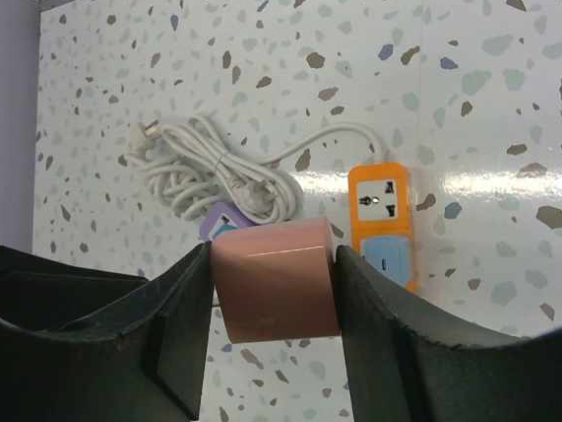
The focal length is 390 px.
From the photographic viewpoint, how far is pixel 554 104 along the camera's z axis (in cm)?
29.6

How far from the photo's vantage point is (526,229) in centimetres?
30.5

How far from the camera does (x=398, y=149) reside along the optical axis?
0.352 metres

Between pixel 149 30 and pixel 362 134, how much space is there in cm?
32.9

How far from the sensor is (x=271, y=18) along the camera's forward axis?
415 millimetres

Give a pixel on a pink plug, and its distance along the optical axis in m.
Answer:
(277,295), 0.133 m

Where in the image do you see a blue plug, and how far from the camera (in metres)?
(388, 258), 0.284 metres

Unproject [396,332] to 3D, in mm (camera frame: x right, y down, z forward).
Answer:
(21, 22, 69)

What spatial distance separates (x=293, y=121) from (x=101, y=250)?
336 mm

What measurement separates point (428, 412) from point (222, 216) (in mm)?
357

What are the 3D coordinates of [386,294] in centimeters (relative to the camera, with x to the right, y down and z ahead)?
(2.6, 2.0, 9.5)

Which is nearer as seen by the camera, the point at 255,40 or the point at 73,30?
the point at 255,40

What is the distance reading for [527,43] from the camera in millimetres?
304

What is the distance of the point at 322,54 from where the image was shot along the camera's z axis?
38.7 cm

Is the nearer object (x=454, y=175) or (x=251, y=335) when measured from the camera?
(x=251, y=335)

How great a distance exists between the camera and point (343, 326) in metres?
0.123

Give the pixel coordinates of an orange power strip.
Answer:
[380, 194]

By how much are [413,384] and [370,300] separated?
0.031m

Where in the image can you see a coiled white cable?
(215,168)

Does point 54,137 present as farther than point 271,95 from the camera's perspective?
Yes

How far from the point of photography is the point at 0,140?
62.0 cm
